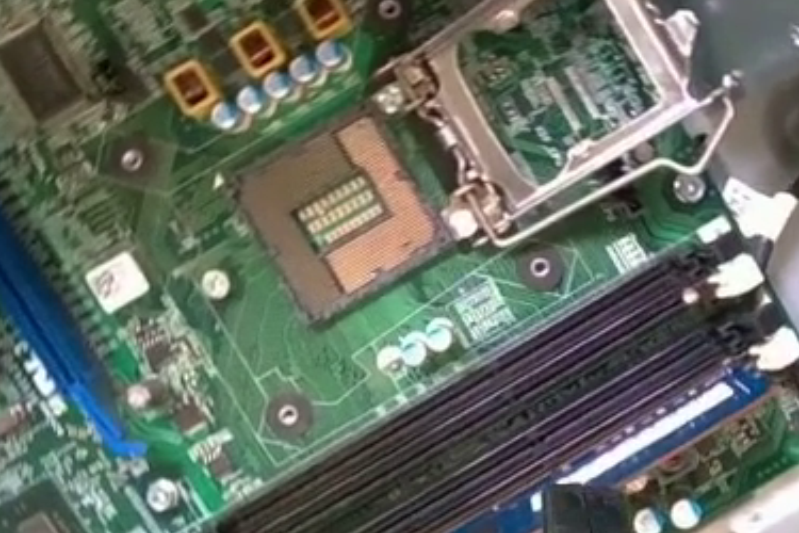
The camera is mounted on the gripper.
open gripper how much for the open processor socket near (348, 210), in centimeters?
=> approximately 3.9 centimetres
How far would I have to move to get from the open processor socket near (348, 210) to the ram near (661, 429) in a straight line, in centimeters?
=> approximately 9.4 centimetres
